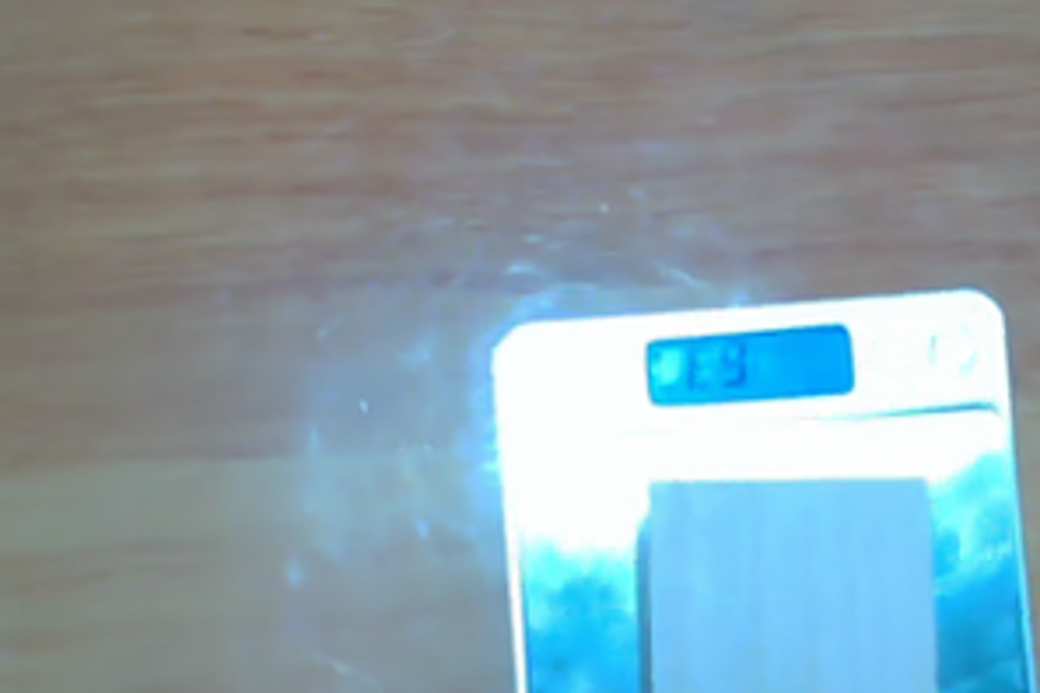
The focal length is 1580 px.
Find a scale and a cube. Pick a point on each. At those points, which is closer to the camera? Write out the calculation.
Scale: pixel (565, 677), depth: about 32.4 cm
Cube: pixel (789, 621), depth: about 26.9 cm
Comparison: 26.9 < 32.4
Answer: cube
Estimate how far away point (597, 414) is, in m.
0.33
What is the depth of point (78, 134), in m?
0.35
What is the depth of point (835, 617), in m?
0.27
